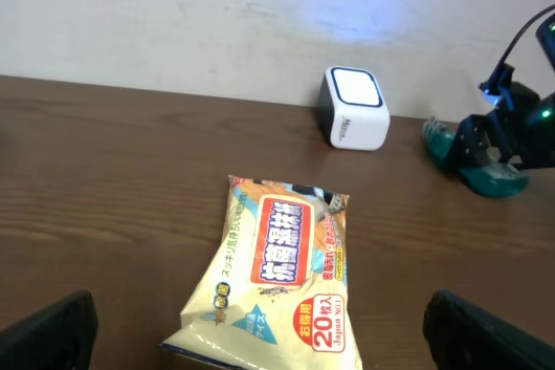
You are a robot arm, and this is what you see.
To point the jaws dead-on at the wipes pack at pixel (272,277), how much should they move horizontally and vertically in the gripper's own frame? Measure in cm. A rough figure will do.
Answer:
1 centimetre right, then 9 centimetres down
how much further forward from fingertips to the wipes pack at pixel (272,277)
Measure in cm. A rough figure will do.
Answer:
12 centimetres
